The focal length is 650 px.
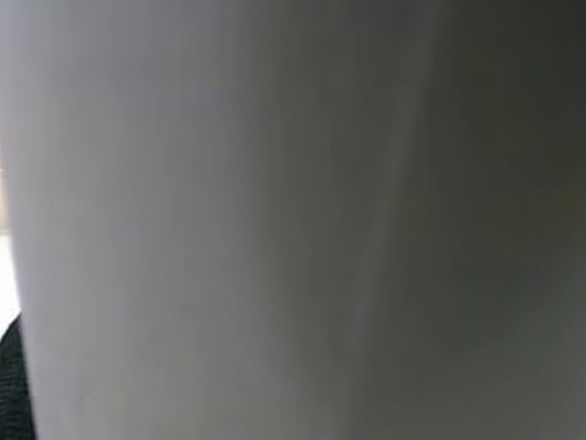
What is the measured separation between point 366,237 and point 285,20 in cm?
1.6

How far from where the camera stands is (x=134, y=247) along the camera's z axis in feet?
0.169

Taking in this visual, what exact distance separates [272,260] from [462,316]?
15mm

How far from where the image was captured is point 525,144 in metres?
0.047

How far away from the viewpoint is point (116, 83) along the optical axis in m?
0.048

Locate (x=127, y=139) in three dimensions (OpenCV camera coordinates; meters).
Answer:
(-0.013, -0.006, 0.049)

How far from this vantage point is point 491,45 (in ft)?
0.147

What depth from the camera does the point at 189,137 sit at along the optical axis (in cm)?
4.8

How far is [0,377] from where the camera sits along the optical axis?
6.6 centimetres

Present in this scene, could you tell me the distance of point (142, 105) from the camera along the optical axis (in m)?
0.048

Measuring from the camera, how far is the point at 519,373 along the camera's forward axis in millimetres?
53

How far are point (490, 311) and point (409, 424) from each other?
0.012 meters

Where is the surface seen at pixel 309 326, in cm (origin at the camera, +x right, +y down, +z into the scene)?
(0.1, 0.8, 5.1)

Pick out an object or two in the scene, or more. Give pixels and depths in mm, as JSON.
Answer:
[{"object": "leg", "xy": [356, 269], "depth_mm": 49}]

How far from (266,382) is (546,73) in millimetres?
31
